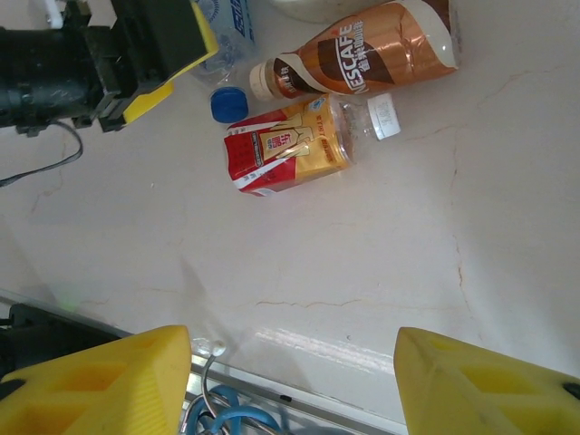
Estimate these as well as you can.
* **farther from lens, the red-and-yellow bottle at [290, 149] or pixel [240, 312]:** pixel [240, 312]
* **pixel [421, 212] distance from viewpoint:** 27.1 centimeters
* **pixel [508, 287] range from camera:** 24.4 centimeters
* **pixel [535, 285] depth:** 23.8 centimeters
* **depth of pixel [499, 125]:** 25.2 centimeters
* **distance from camera to pixel [577, 206]:** 23.1 centimeters
* **camera depth of pixel [346, 234]:** 29.5 centimeters
